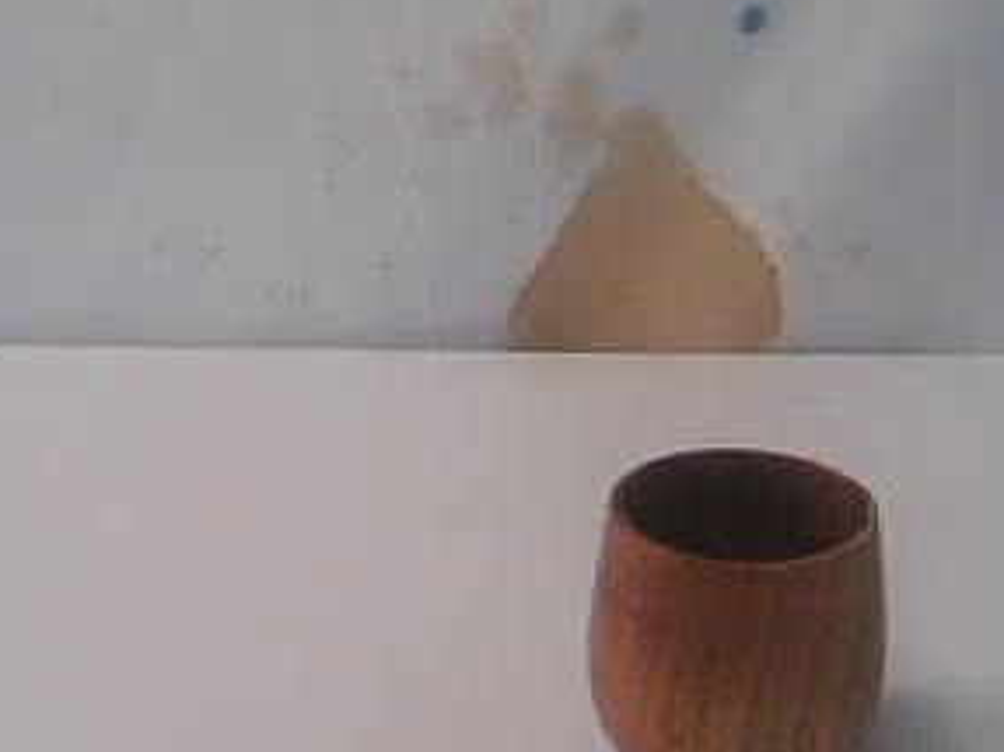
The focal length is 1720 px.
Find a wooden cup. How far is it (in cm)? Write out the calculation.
Location: (736, 596)
Opposite edges: (592, 629), (883, 629)
Span in pixels = 883 - 592 = 291 px
Actual span ~ 7.1 cm
Depth = focal length * actual span / span in pixels = 1720 * 7.1 / 291 = 42.0 cm
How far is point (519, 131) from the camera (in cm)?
69.3
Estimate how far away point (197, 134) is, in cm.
70.8
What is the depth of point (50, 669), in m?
0.525
